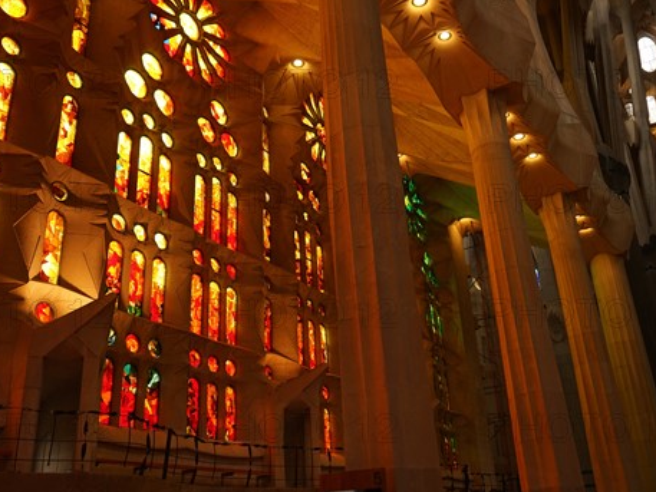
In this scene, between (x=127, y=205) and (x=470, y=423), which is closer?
(x=127, y=205)

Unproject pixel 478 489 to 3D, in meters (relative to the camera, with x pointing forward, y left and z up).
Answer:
(21.48, -4.87, -7.88)

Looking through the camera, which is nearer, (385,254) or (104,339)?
(385,254)

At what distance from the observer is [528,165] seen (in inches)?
578

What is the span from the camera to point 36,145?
38.1 feet

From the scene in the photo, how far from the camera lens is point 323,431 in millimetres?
16442

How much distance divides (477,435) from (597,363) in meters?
10.7

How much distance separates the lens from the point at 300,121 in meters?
19.6

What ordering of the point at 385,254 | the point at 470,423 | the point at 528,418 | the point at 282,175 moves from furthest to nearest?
the point at 470,423, the point at 282,175, the point at 528,418, the point at 385,254

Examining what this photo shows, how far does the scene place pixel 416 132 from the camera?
809 inches

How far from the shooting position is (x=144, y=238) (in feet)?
44.9

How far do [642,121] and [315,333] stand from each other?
15.4 m

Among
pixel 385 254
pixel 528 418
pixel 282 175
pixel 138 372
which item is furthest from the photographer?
pixel 282 175

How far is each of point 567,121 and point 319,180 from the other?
26.9 ft

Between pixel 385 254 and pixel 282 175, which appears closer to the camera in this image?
pixel 385 254

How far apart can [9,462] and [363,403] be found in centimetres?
577

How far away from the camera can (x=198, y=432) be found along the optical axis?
13.7m

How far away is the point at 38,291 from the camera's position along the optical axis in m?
11.0

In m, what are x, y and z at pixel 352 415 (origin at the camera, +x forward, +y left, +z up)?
(6.45, -0.24, -1.64)

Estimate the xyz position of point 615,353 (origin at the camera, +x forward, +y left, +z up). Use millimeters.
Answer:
(18209, -7921, -2968)

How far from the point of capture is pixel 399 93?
1713 cm

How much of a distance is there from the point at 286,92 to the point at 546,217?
8.38 meters

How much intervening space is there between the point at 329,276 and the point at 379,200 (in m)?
12.8
